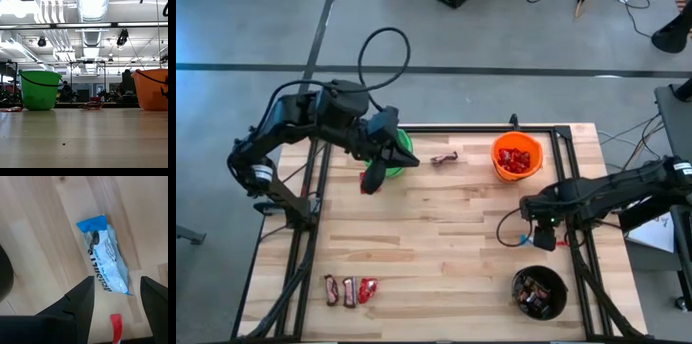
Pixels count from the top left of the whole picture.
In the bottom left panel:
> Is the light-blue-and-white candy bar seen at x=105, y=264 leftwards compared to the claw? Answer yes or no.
Yes.
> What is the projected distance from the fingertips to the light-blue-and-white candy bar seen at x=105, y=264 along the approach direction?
Roughly 4.1 cm.
